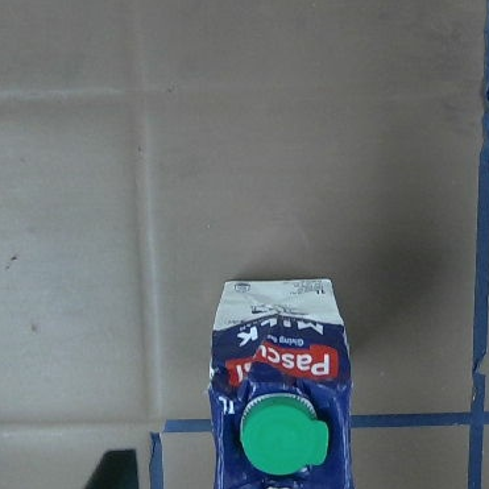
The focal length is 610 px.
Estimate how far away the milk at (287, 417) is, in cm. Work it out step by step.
True span ≈ 5.5 cm
Endpoints: (212, 417), (348, 417)
Span in pixels = 348 − 212 = 136 px
Depth = focal length × true span / span in pixels = 610 × 5.5 / 136 = 24.7 cm
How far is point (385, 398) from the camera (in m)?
0.44
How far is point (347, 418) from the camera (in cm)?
24.7
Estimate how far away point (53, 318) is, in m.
0.43
